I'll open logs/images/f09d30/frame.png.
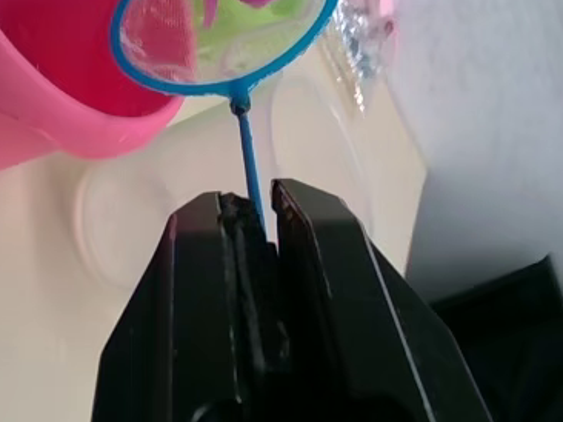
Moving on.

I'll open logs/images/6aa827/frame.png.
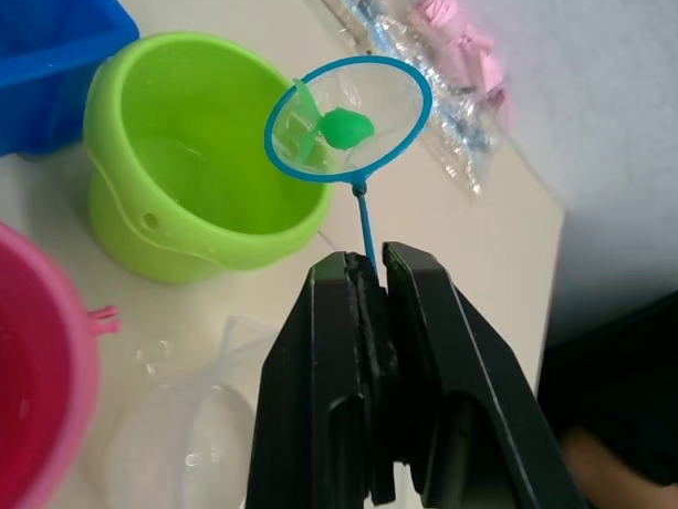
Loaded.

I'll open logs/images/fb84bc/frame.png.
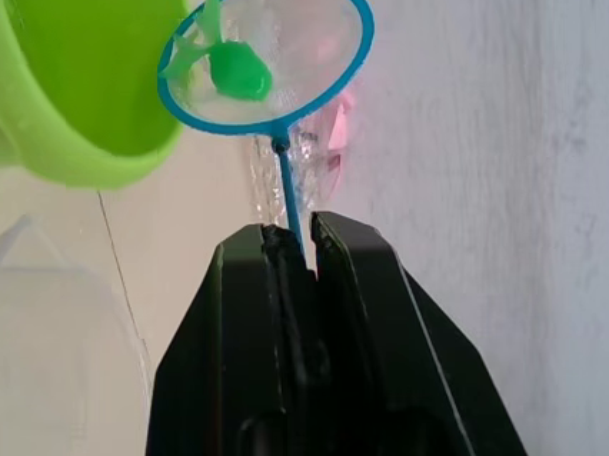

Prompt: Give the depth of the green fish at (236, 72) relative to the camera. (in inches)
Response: 7.0

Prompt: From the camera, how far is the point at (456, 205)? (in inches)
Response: 25.0

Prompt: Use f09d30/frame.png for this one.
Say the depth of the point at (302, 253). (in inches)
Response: 2.8

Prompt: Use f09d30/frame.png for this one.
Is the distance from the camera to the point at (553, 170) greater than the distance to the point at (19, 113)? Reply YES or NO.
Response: YES

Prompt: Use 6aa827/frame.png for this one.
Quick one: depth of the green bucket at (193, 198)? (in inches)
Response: 10.4

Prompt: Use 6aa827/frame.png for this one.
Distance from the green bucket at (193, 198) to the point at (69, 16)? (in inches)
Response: 4.4

